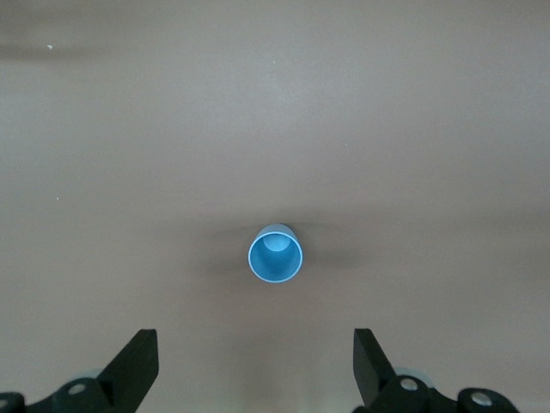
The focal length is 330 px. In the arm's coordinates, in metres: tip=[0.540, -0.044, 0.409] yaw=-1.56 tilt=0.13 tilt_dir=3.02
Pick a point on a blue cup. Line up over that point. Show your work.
Blue cup: at (276, 255)
Going straight down, the gripper lands at: (275, 193)
Error right in the image ≈ -0.001 m
Error up in the image ≈ -0.107 m
Image right, in the arm's axes = (cos(yaw), sin(yaw)) = (cos(-1.56), sin(-1.56)) = (0.011, -1.000)
Image up, in the arm's axes = (-sin(yaw), cos(yaw)) = (1.000, 0.011)
Move = error right × image right + error up × image up = -0.001 × (0.011, -1.000) + (-0.107) × (1.000, 0.011) = (-0.107, 0.000) m
New position = tip + move = (0.540, -0.044) + (-0.107, 0.000) = (0.433, -0.044) m
Length of the move = √((-0.107)² + 0.000²) = 0.107 m
Lined up before moving (within 0.02 m)? 0.107 ≥ 0.02, so no
